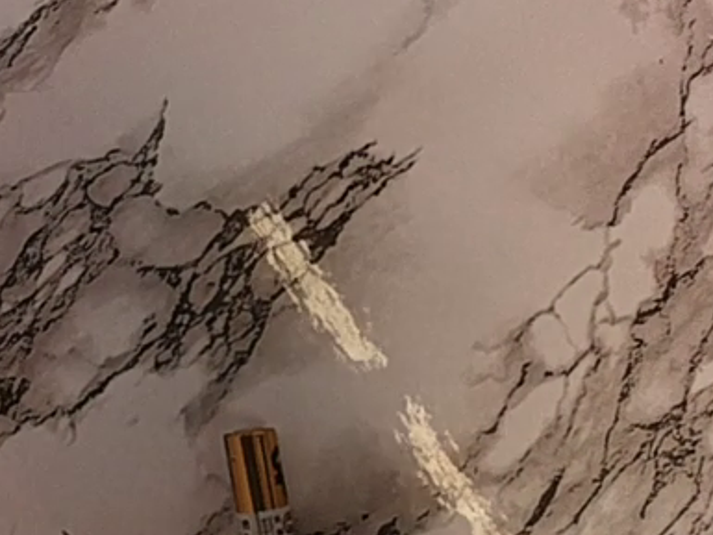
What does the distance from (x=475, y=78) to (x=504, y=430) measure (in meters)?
0.078

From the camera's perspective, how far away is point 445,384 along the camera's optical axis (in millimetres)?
124

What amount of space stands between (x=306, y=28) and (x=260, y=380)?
8.2 cm

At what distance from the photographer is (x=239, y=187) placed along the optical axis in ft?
0.437

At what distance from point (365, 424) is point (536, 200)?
0.196ft

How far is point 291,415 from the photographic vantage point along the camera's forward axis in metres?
0.122

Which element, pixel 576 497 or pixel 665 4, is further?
pixel 665 4

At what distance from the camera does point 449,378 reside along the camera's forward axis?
12.4 centimetres

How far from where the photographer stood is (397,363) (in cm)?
12.5

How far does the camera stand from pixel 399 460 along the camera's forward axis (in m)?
0.120

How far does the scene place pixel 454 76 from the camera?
5.47 inches

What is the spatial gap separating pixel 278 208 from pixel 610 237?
72 millimetres

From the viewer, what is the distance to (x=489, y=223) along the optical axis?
5.16 inches

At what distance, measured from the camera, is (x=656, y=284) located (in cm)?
12.8

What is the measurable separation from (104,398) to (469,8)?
124 mm

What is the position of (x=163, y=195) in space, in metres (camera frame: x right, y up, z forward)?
(-0.042, 0.016, 0.133)

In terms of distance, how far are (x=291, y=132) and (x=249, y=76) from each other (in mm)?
18

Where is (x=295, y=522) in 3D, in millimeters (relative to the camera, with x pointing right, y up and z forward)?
(-12, -51, 117)

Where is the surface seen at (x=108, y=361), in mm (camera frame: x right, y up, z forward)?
(-53, -20, 125)
